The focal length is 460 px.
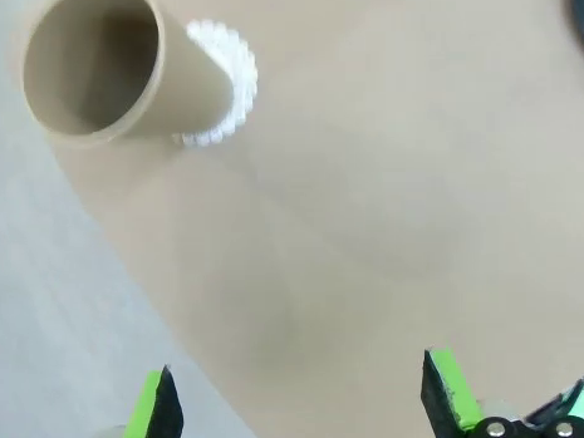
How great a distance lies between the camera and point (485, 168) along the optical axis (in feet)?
1.07

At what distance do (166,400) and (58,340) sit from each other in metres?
1.48

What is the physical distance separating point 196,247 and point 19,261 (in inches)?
50.73

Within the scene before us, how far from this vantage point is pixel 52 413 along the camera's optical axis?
141.3cm

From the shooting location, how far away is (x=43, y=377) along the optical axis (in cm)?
139.3

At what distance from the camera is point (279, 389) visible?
373mm

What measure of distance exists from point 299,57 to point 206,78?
99 millimetres

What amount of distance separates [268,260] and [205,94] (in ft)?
0.48

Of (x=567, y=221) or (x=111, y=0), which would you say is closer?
(x=111, y=0)

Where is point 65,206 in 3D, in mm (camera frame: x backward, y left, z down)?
(-1291, 699, -38)

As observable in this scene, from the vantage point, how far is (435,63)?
0.32m

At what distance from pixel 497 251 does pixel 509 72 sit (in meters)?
0.14

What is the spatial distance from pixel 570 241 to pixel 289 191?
23.4cm

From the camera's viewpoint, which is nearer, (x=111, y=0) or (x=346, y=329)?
(x=111, y=0)

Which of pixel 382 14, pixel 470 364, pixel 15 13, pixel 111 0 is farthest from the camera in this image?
pixel 15 13

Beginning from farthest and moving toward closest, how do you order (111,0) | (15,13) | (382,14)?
(15,13) > (382,14) > (111,0)

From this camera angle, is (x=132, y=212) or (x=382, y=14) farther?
(x=132, y=212)

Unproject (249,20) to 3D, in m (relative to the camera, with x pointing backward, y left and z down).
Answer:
(-0.335, 0.034, -0.156)

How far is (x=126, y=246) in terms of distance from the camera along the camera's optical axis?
1.220 feet

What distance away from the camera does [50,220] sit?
130.3 cm

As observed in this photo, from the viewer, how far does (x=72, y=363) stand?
136.2 cm

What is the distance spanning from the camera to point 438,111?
0.33m

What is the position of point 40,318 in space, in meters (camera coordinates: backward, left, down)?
(-1.351, 0.847, 0.333)
